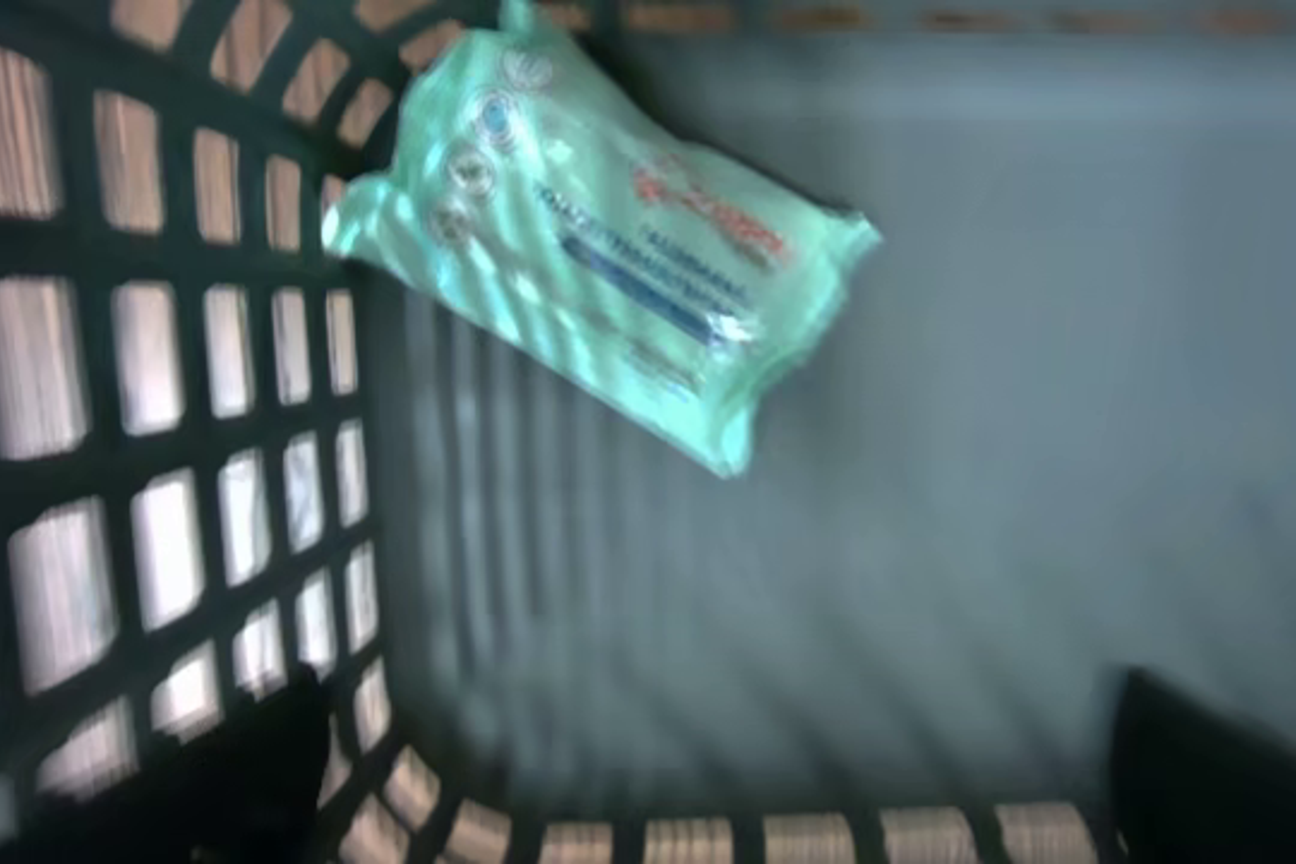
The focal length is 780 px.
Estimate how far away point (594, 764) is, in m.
0.252
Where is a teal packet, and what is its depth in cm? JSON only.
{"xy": [613, 248], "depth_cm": 20.2}
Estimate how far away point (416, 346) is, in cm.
23.2
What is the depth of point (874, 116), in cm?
22.5
